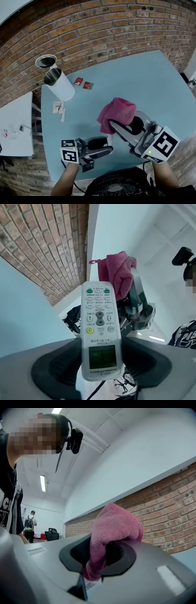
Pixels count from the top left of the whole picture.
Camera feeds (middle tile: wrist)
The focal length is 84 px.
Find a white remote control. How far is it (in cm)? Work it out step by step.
Location: (99, 330)
Endpoints: (80, 331), (120, 330)
Span in the image = √((120 − 80)² + (331 − 330)²) = 40 px
True span ≈ 4.3 cm
Depth = focal length × true span ÷ span in the image = 84 × 4.3 ÷ 40 = 9.0 cm
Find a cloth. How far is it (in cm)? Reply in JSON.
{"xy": [113, 270], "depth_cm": 12.0}
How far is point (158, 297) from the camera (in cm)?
222.7
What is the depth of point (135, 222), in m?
0.84
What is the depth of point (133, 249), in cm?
195.5
